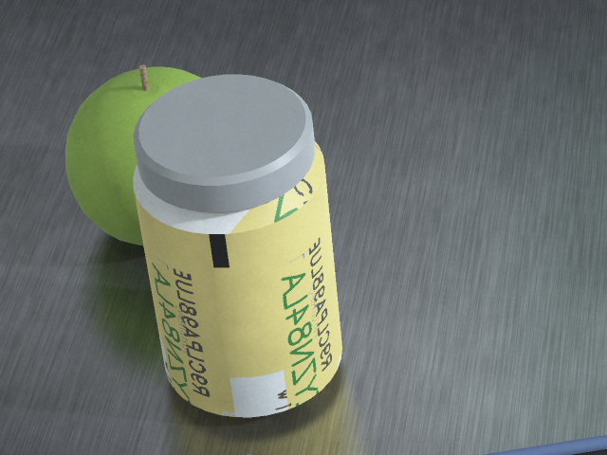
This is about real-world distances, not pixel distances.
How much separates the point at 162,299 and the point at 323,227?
0.060m

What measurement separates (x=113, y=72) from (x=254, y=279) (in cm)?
24.0

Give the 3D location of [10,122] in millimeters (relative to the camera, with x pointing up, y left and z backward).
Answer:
(44, 123, -856)

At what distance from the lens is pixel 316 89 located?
0.856 metres

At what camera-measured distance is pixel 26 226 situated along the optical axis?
80.2cm

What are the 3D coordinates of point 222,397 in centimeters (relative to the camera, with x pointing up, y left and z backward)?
(-5.9, 2.8, -69.9)

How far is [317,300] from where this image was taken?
27.01 inches

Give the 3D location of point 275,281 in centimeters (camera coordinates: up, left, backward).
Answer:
(-1.8, 0.9, -66.6)

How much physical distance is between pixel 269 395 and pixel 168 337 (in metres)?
0.040

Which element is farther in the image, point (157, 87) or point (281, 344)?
point (157, 87)

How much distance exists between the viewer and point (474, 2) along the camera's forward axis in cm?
89.6

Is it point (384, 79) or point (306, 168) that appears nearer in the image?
point (306, 168)

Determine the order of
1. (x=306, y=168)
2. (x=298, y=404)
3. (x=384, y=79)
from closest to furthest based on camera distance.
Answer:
(x=306, y=168)
(x=298, y=404)
(x=384, y=79)

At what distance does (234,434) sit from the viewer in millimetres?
706

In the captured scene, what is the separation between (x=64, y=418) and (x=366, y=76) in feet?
0.733

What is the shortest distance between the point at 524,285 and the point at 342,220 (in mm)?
80

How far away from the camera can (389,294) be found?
75.4 cm

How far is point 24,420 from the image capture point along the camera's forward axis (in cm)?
72.0

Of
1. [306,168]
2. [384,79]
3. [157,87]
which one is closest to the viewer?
[306,168]

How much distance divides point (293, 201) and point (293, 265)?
0.079ft

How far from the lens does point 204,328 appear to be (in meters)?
0.679

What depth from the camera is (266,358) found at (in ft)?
2.252

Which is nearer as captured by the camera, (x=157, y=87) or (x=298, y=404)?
(x=298, y=404)
